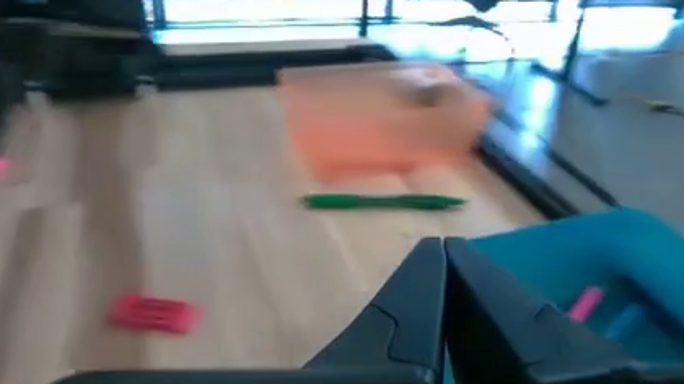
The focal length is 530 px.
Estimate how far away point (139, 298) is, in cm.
32.9
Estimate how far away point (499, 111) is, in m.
2.919
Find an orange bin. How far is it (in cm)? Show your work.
Location: (381, 116)
Edge pixels: (289, 125), (489, 113)
Size in the image = sqrt((489 - 289)^2 + (125 - 113)^2) = 200 px
Actual size ≈ 19.2 cm
Depth = focal length * actual size / size in the image = 530 * 19.2 / 200 = 50.9 cm
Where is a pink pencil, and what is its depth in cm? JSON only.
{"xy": [591, 296], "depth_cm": 37.3}
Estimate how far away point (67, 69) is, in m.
0.564
